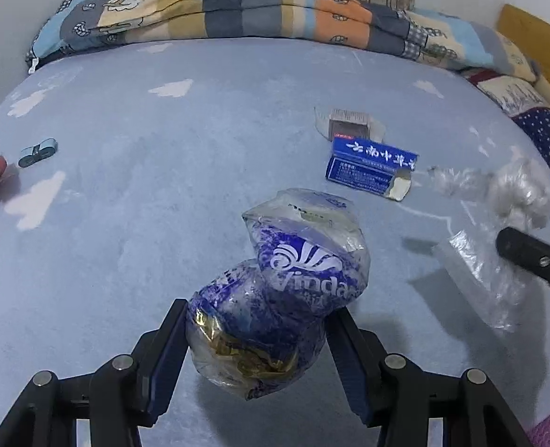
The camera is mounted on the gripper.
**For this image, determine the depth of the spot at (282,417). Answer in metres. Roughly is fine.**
Close to 0.16 m.

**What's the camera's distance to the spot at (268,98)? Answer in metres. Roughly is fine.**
That's 0.43 m.

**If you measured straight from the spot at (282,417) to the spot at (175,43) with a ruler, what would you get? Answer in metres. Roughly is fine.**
0.83 m or so.

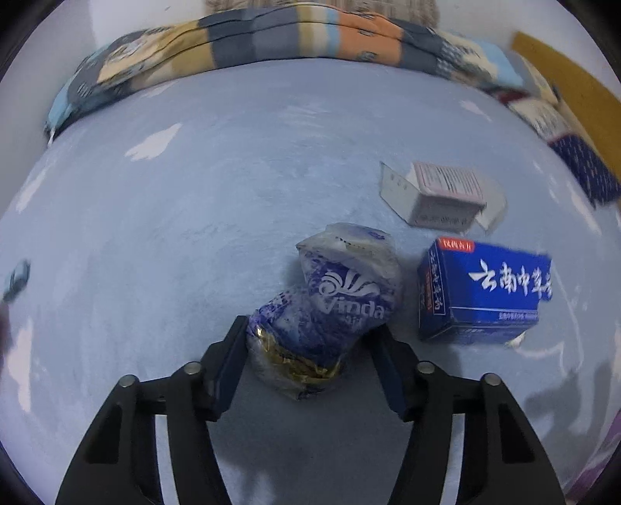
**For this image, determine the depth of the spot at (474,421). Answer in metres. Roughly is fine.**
Close to 0.05 m.

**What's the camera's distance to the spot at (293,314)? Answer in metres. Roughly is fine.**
That's 0.10 m.

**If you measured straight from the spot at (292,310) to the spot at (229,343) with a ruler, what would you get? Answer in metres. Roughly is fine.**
0.03 m or so.

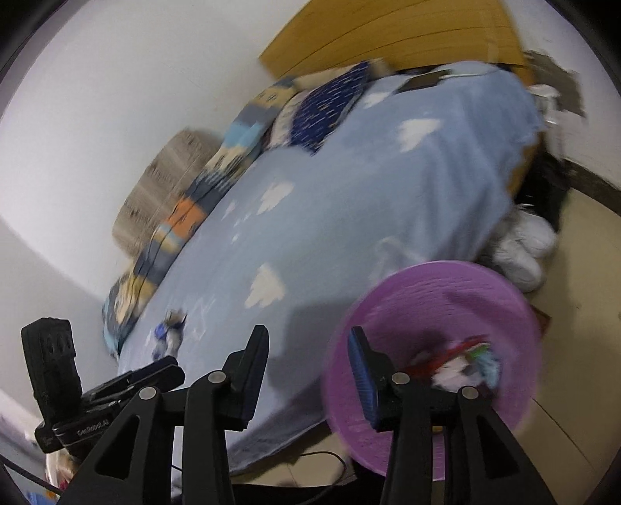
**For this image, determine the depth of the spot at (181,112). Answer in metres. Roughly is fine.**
Close to 1.05 m.

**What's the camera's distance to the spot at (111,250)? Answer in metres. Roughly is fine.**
That's 1.15 m.

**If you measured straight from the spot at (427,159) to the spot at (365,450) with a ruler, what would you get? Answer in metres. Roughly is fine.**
0.37 m or so.

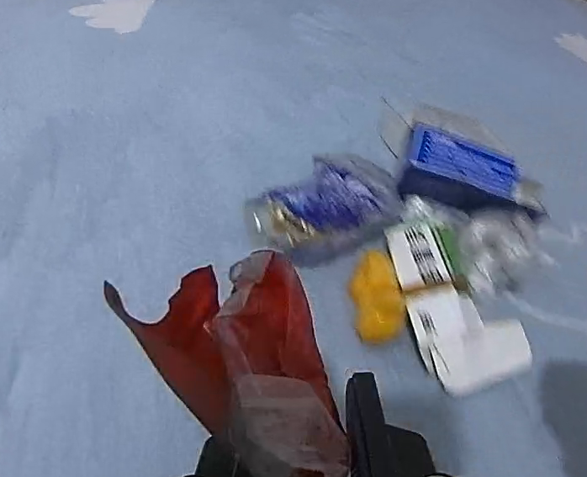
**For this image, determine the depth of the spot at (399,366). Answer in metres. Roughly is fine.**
Close to 0.26 m.

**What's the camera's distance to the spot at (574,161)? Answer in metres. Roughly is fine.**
That's 0.41 m.

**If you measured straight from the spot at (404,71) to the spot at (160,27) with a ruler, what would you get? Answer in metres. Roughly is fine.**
0.22 m or so.

